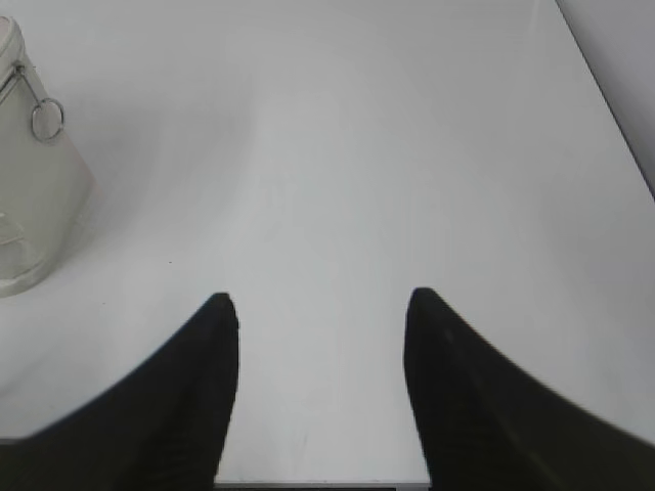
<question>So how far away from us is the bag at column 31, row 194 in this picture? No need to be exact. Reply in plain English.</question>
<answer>Roughly 355 mm from the viewpoint.</answer>
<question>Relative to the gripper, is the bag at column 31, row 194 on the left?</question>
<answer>yes</answer>
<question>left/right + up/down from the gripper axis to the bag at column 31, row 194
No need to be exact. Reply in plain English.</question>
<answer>Move 202 mm to the left and 53 mm down.</answer>
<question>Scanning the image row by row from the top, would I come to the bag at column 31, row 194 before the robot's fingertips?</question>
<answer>Yes.</answer>
